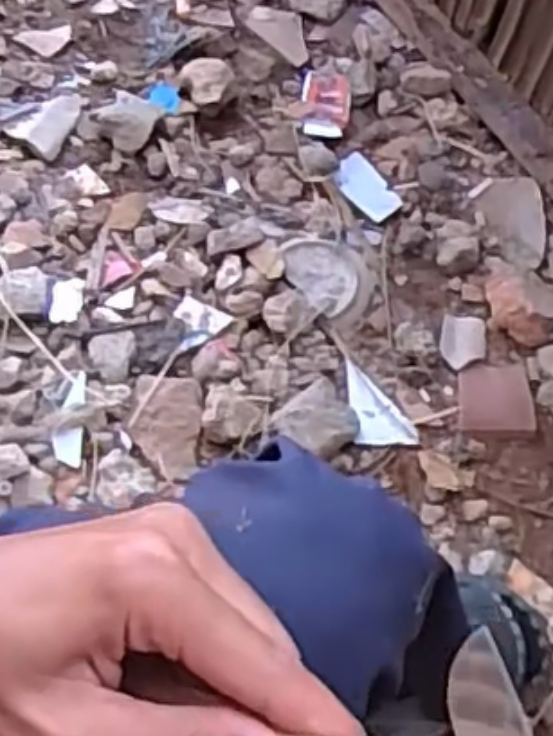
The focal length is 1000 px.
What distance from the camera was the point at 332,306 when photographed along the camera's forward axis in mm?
1201

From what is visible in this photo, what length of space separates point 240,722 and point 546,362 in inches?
37.76

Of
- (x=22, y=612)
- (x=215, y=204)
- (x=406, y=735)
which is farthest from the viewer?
(x=215, y=204)

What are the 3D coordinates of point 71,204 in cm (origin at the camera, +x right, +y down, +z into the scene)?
(-26.3, -21.2, 126.0)

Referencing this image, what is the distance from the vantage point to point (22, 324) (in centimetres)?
114.5

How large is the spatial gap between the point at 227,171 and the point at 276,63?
229 mm

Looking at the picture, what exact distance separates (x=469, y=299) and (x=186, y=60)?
1.738 feet

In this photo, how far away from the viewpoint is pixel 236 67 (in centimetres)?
140.8

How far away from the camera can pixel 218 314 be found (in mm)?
1185

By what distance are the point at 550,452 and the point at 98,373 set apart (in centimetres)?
51.4

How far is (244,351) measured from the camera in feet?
3.836

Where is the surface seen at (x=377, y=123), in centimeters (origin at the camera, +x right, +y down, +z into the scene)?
(14.3, -34.8, 138.2)

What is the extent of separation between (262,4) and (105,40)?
0.808 feet

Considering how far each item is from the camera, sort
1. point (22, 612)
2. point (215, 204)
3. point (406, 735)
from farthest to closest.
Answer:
1. point (215, 204)
2. point (406, 735)
3. point (22, 612)

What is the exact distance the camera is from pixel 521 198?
133.4 cm

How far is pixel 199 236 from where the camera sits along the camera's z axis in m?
1.242

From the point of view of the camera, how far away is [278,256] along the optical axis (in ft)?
4.008

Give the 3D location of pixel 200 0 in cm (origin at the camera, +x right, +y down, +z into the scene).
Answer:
(-11.5, -55.9, 145.3)

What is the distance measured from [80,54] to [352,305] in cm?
56.4

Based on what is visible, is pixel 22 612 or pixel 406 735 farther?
pixel 406 735

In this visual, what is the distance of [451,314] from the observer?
4.033ft
